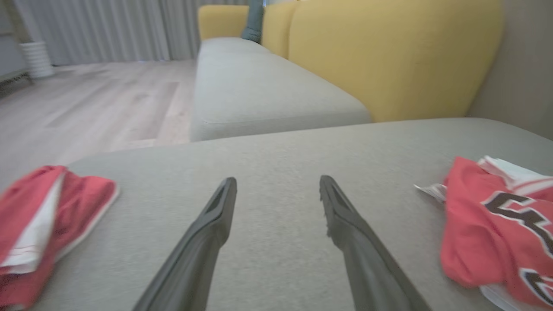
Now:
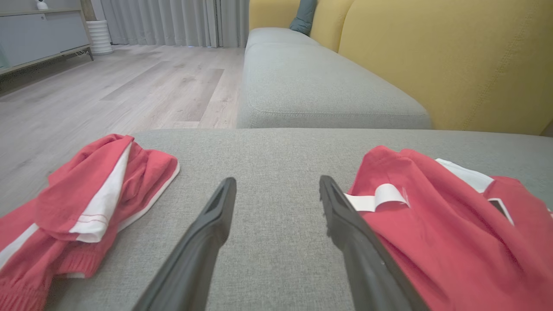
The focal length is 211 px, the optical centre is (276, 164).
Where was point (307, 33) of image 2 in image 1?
[258, 41]
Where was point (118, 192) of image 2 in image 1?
[51, 222]
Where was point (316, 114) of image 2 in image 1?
[264, 120]
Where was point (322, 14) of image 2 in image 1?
[270, 22]
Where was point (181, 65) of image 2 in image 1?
[132, 82]
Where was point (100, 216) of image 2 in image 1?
[33, 246]
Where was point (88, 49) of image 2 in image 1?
[26, 74]
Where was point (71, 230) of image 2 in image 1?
[2, 264]
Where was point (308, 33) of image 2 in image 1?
[259, 41]
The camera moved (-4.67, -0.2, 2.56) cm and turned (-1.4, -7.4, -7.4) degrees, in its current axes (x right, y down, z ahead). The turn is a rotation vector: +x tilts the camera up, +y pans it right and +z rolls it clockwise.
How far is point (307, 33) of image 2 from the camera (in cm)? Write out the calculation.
In image 1: (258, 41)
Lens distortion: small
Corrected for the turn = (258, 41) rotated by (1.4, 7.4, 7.4) degrees = (302, 34)
Shift in x = 302 - 307 = -5 px, too small to triangulate
Depth ~ 208.0 cm
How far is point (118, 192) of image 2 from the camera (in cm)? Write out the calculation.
In image 1: (51, 222)
Lens distortion: too large to triangulate
Depth ~ 18.1 cm
